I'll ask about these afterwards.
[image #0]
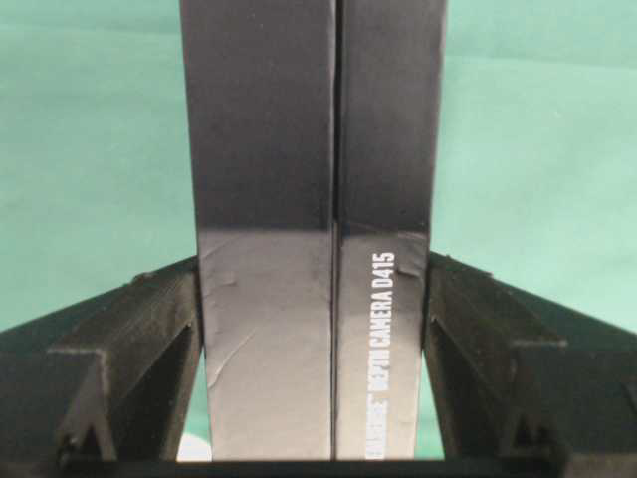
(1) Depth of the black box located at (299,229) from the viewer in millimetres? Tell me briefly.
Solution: Around 130 millimeters.
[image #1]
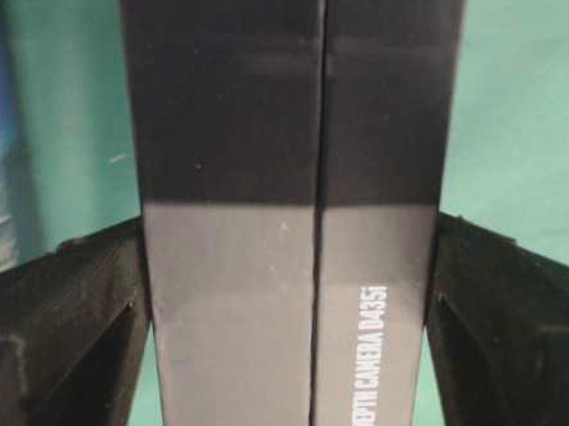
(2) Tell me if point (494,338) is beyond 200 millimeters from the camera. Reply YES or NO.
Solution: NO
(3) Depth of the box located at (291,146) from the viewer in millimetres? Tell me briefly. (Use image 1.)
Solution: I'd say 126 millimeters.
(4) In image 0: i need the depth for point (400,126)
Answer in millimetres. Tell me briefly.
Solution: 123 millimeters, roughly.
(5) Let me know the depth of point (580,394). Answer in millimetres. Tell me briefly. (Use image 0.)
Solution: 80 millimeters.
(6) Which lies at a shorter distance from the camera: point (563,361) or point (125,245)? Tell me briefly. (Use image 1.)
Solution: Point (563,361) is closer to the camera.
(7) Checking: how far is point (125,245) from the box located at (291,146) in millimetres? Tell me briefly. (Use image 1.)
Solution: I get 31 millimeters.
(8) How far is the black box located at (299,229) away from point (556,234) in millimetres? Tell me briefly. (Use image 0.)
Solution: roughly 237 millimeters
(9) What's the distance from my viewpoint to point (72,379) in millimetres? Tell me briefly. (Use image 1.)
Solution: 126 millimeters from the camera.
